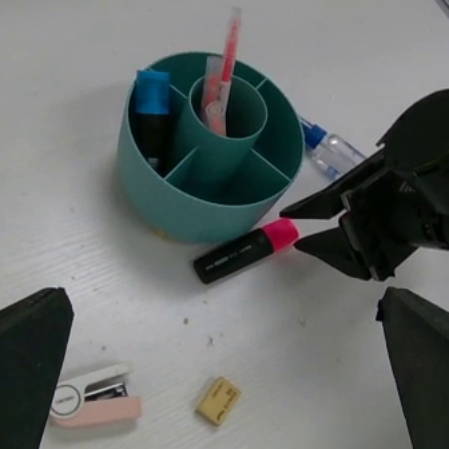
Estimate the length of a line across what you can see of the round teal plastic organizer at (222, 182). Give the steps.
Physical span ≈ 16.0 cm
Opposite edges: (143, 217), (262, 74)
Apparent span = √((262 - 143)² + (217 - 74)²) = 186 px
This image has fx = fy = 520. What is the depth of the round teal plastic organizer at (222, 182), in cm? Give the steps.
Distance = focal length × physical span / apparent span = 520 × 16.0 / 186 = 44.7 cm
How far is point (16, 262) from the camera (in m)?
0.410
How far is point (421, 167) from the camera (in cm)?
29.3
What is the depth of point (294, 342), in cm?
46.3
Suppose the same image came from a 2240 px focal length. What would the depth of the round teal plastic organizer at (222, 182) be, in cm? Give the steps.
Distance = focal length × physical span / apparent span = 2240 × 16.0 / 186 = 192.7 cm
